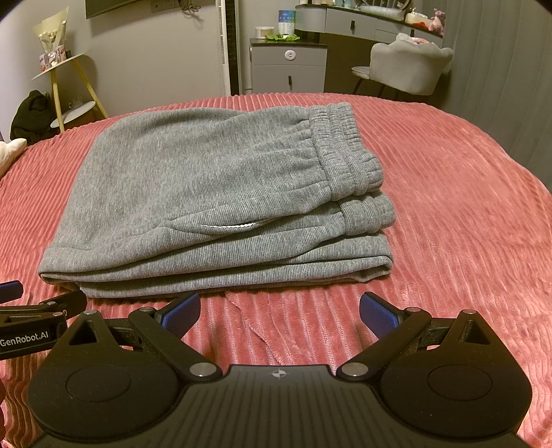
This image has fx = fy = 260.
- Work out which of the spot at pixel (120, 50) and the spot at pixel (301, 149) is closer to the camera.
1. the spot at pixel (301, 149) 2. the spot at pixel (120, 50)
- 1
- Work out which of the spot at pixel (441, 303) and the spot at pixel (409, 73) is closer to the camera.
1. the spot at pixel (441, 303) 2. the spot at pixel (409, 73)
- 1
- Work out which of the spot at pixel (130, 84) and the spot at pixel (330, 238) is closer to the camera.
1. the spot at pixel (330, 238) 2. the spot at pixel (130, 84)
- 1
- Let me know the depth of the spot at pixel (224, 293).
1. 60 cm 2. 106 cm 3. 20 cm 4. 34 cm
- 3
